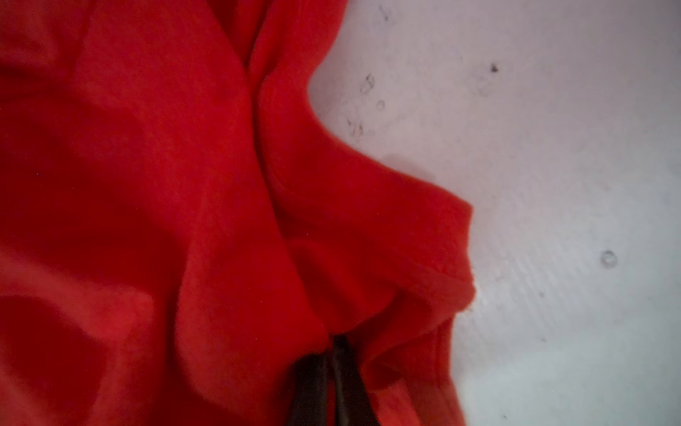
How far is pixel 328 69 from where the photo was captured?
0.085 metres

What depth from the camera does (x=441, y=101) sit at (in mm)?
83

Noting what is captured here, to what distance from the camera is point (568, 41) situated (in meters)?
0.076

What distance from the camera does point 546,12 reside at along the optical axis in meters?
0.076

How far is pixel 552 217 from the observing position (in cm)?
8.2

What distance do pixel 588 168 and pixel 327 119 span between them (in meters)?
0.089

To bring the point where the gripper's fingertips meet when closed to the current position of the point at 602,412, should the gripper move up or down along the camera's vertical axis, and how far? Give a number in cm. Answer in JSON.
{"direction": "down", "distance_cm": 1.9}

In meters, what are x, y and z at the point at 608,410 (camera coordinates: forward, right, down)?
(0.088, 0.103, 0.068)

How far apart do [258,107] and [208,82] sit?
0.054ft

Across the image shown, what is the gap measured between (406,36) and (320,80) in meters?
0.032

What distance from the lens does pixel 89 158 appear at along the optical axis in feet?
0.260

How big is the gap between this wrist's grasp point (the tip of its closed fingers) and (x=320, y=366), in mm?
20

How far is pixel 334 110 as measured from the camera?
0.285 ft

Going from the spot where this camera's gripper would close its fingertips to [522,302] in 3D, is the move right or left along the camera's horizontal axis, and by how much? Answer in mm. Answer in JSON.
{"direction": "right", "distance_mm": 72}

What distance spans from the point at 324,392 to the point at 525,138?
0.098 m

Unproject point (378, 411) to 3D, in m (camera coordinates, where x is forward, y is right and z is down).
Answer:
(0.093, 0.019, 0.073)

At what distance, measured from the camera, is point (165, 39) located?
0.072m

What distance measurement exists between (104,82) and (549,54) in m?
0.143

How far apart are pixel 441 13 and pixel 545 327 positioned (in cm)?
11.0

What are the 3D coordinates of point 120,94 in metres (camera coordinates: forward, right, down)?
(0.076, -0.066, -0.035)

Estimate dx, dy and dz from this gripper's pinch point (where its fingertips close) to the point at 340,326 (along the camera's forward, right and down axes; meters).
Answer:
(-0.006, 0.005, -0.011)

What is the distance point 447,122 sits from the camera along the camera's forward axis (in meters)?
0.083
